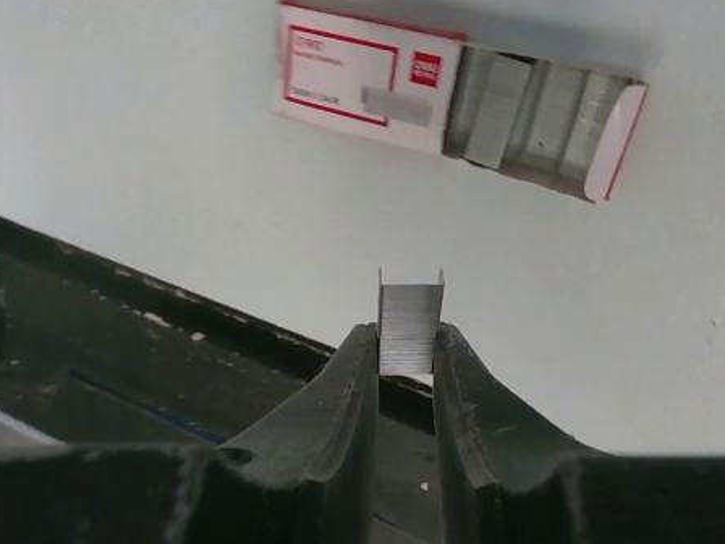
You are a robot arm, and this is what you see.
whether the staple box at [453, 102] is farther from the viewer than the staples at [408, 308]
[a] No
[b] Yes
[b] Yes

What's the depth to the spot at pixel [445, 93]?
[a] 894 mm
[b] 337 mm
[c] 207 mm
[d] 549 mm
[c] 207 mm

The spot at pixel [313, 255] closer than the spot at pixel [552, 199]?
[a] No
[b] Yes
[a] No

